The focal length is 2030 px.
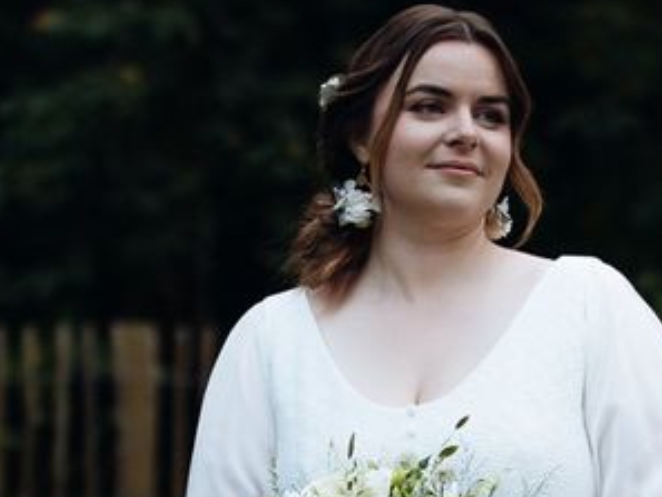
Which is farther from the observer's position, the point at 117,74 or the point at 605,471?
the point at 117,74

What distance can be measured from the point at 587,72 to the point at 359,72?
707 centimetres

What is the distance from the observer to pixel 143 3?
32.6 feet

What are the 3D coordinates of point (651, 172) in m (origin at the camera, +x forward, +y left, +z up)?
(10.53, -1.68, 0.39)

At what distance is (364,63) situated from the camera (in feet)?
11.4

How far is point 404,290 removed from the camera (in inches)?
137

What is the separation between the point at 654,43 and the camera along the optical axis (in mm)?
10342

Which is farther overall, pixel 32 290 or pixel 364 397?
pixel 32 290

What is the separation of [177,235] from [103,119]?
753 millimetres

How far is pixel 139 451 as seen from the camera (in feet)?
29.3

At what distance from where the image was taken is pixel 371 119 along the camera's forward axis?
137 inches

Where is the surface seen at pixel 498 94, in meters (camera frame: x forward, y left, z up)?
(3.38, -0.28, 0.26)

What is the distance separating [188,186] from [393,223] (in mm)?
6890

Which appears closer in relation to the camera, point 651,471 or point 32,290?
point 651,471

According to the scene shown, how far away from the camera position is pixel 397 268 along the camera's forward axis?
3.50 metres

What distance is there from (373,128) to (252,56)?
6.74m

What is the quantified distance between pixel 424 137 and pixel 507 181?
1.16 feet

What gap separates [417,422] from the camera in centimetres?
328

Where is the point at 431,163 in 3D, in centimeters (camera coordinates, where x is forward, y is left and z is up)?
(335, -17, 14)

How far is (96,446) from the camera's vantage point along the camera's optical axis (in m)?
9.16

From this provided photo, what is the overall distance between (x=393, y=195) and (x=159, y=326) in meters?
8.26
